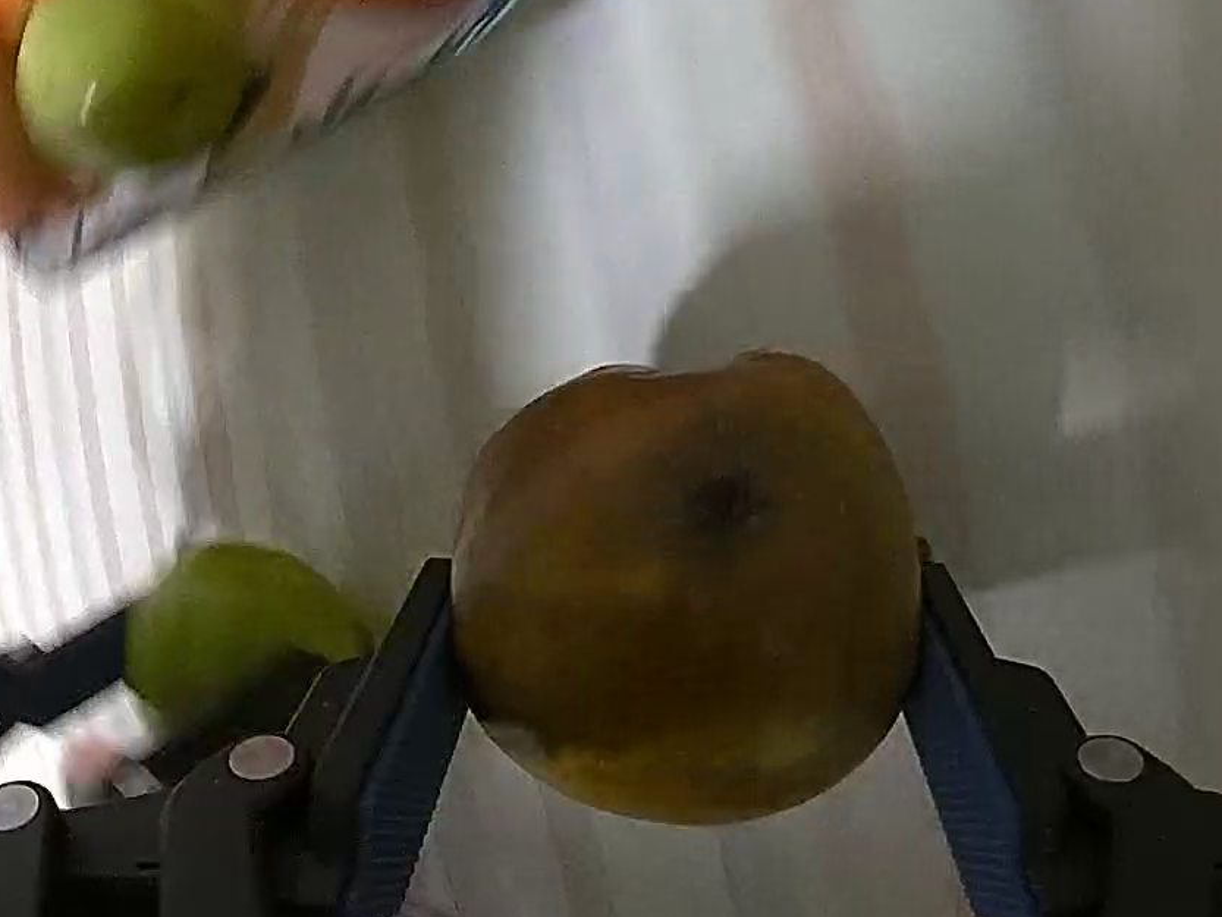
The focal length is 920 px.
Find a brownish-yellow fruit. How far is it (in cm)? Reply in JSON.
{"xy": [684, 567], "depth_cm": 8.5}
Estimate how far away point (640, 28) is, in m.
0.15
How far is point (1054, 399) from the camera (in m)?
0.12
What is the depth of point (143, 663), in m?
0.14
